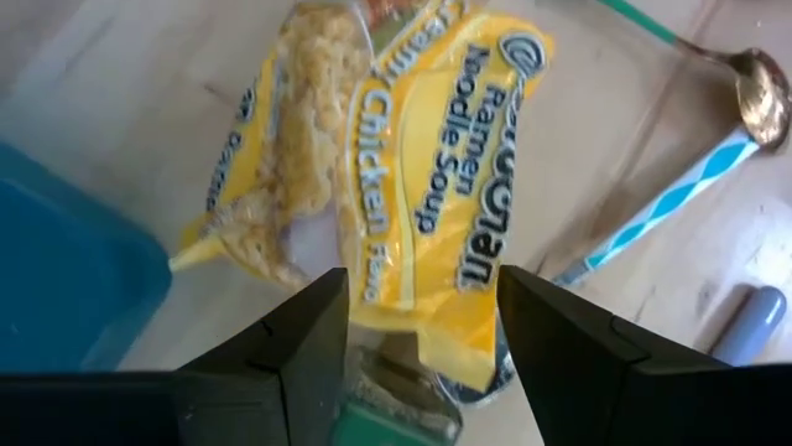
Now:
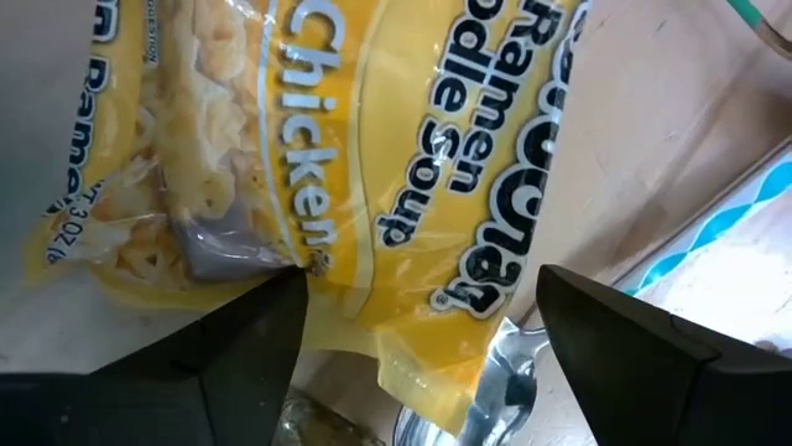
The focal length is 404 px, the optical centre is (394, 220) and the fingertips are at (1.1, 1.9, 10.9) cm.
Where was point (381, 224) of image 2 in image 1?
[416, 216]
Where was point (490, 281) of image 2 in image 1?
[485, 254]
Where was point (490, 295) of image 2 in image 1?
[487, 268]
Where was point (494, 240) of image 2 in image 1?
[485, 225]
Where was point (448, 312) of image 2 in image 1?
[464, 288]
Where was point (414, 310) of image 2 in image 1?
[443, 284]
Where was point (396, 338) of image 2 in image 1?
[430, 314]
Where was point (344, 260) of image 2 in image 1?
[394, 241]
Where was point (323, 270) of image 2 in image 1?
[381, 249]
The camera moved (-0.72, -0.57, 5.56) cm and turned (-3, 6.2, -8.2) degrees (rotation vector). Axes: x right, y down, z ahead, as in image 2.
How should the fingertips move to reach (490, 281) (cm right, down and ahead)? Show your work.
In image 1: (485, 254)
Lens distortion: small
Corrected for the turn = (485, 254) rotated by (3, -6.2, 8.2) degrees = (436, 242)
Shift in x = 436 − 490 = -54 px
Pixels from centre = 436 − 394 = 42 px
Depth = (focal length × move right − pixels from centre × move ahead) ÷ shift = (404 × (-0.72) − 42 × 5.56) ÷ (-54) = (-290.88 − 233.52) ÷ (-54) = -524.4 ÷ (-54) = 9.7 cm
Right of the camera = (x − centre x) × depth ÷ focal length = (490 − 394) × 9.7 ÷ 404 = 2.3 cm
Down from the camera = (y − centre y) × depth ÷ focal length = (281 − 220) × 9.7 ÷ 404 = 1.5 cm
From the fingertips = (right, down, depth) − fingertips = (2.3, 1.5, 9.7) − (1.1, 1.9, 10.9) = (1.2, -0.4, -1.2) cm
Is that point where the fingertips would close? yes
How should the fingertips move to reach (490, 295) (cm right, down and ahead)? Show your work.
In image 1: (487, 268)
Lens distortion: small
Corrected for the turn = (487, 268) rotated by (3, -6.2, 8.2) degrees = (436, 255)
Shift in x = 436 − 490 = -54 px
Pixels from centre = 436 − 394 = 42 px
Depth = (focal length × move right − pixels from centre × move ahead) ÷ shift = (404 × (-0.72) − 42 × 5.56) ÷ (-54) = (-290.88 − 233.52) ÷ (-54) = -524.4 ÷ (-54) = 9.7 cm
Right of the camera = (x − centre x) × depth ÷ focal length = (490 − 394) × 9.7 ÷ 404 = 2.3 cm
Down from the camera = (y − centre y) × depth ÷ focal length = (295 − 220) × 9.7 ÷ 404 = 1.8 cm
From the fingertips = (right, down, depth) − fingertips = (2.3, 1.8, 9.7) − (1.1, 1.9, 10.9) = (1.2, -0.1, -1.2) cm
Is that point where the fingertips would close? yes
